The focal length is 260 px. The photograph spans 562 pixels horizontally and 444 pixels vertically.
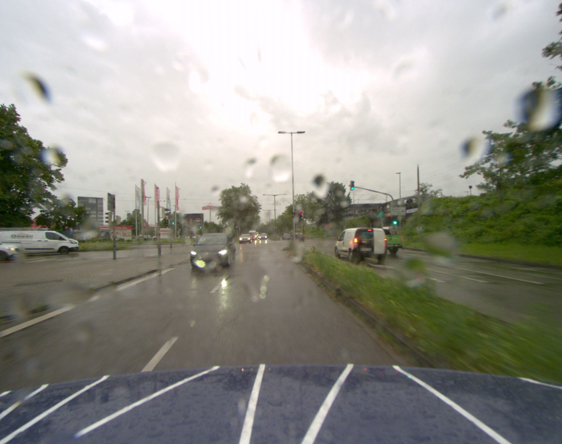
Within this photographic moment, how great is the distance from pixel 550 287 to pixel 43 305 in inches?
561

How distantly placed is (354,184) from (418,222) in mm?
23129

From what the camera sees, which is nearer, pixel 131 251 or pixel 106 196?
pixel 106 196

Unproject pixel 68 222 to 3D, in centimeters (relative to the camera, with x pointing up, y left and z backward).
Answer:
(-15, 4090, -4692)

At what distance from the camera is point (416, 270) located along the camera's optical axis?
38.3ft

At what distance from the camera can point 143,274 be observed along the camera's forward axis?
10604mm

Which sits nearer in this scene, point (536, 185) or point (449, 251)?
point (536, 185)

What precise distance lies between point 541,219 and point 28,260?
3873cm

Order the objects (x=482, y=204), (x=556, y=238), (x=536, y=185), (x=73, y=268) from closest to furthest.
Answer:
1. (x=73, y=268)
2. (x=536, y=185)
3. (x=556, y=238)
4. (x=482, y=204)

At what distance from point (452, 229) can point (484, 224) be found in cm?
507

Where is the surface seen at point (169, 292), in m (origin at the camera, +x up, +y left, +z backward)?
(-2.06, 3.32, -7.30)

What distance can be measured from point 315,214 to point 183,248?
54.9m

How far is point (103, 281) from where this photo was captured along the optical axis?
29.2ft

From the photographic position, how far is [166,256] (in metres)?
18.8

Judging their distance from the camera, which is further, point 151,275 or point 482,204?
point 482,204

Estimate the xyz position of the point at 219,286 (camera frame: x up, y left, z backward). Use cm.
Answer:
(-204, 198, -799)

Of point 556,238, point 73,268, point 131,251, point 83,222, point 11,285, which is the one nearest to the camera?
point 11,285

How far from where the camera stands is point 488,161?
29.9 meters

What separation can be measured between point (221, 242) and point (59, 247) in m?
15.5

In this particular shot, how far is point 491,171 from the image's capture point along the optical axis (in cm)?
2926

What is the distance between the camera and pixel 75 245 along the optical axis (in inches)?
788

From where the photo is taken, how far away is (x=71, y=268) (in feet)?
40.7

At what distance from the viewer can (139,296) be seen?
22.9 ft
